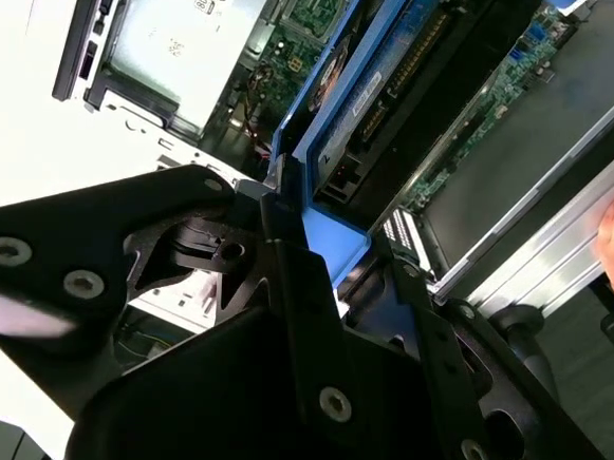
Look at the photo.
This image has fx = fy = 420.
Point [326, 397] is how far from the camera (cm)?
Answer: About 6.7 centimetres from the camera.
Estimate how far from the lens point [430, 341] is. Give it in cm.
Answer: About 9.5 centimetres.
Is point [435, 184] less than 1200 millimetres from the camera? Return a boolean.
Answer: True
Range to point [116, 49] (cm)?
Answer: Depth: 27.6 centimetres.
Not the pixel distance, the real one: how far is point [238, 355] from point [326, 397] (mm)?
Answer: Just about 17 millimetres.
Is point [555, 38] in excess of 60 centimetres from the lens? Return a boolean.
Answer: False
